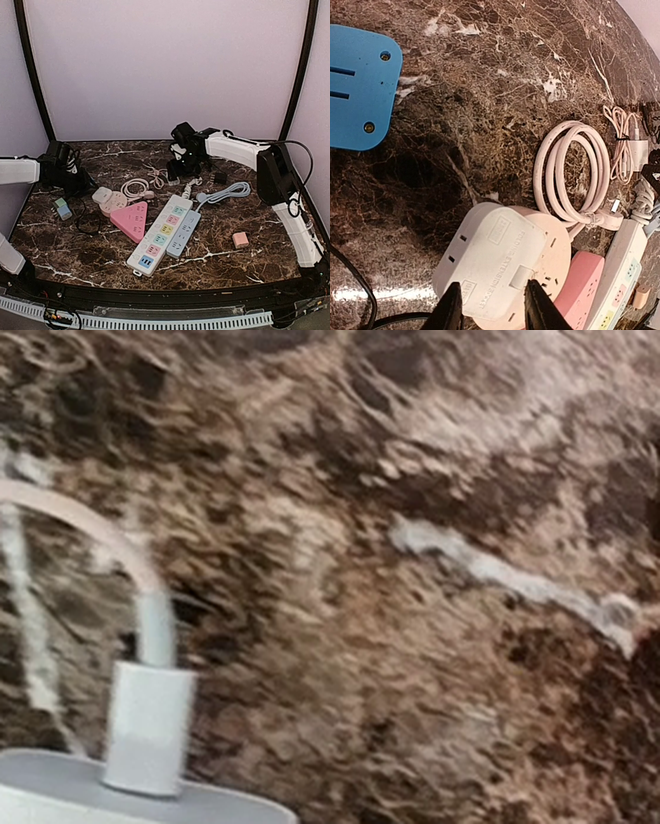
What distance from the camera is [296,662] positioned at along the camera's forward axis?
0.385 ft

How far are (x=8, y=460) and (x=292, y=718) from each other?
0.191 ft

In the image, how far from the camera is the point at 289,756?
11.6cm

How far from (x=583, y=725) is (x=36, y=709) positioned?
0.273ft

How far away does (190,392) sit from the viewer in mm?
119

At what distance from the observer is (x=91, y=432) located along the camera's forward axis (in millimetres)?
117

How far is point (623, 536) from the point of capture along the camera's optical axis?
122 millimetres

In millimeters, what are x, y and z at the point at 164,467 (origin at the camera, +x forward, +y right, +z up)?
(118, -24, 16)

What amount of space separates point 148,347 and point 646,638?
0.089 metres

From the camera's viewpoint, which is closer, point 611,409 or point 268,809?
point 268,809

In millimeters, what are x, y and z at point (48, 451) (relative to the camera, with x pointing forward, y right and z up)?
(117, -42, 20)

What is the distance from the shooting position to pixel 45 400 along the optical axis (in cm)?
11.7

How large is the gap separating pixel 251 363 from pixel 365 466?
2.3 cm

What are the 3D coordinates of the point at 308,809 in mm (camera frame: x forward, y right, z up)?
(116, -3, -34)

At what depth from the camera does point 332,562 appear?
0.389 feet

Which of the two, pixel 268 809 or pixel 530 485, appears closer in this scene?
pixel 268 809

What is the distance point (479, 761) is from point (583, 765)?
0.017 m

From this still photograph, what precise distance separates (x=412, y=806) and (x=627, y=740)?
0.036 m

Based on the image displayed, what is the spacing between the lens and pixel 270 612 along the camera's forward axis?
0.386 feet

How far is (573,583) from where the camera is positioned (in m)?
0.121
